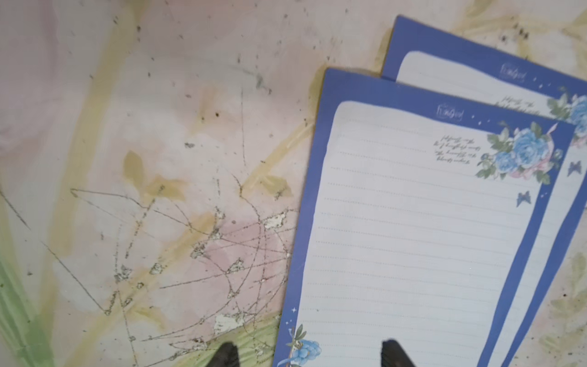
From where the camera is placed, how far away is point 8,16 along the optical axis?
15.7cm

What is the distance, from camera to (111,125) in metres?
0.173

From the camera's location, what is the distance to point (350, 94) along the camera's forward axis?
0.574 feet

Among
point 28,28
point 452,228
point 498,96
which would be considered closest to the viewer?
point 28,28

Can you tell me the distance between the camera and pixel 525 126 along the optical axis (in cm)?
18.6

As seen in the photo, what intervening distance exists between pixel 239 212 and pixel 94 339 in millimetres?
123

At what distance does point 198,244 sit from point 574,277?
27.5 cm

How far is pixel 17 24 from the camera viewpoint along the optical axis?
0.519 ft

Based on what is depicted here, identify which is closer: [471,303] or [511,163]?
[511,163]

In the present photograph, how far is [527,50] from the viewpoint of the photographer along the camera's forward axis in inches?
6.92

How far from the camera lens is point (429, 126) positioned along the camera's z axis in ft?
0.599

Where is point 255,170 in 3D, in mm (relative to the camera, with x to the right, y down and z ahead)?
(-22, -7, 184)

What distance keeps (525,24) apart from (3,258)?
32.9cm

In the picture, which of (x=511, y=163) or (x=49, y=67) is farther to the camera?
(x=511, y=163)

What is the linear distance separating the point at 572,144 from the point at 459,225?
0.289 feet

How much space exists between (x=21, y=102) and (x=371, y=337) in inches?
9.84

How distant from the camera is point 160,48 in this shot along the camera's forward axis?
6.47 inches

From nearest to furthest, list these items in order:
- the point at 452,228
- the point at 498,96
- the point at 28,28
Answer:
the point at 28,28, the point at 498,96, the point at 452,228

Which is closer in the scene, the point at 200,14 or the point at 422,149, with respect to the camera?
the point at 200,14

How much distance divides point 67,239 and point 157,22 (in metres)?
0.127

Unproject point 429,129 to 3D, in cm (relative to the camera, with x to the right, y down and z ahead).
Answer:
(8.3, -3.1, 18.3)

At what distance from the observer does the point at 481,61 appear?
176mm

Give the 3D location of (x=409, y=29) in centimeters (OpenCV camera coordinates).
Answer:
(6.5, -8.0, 16.9)
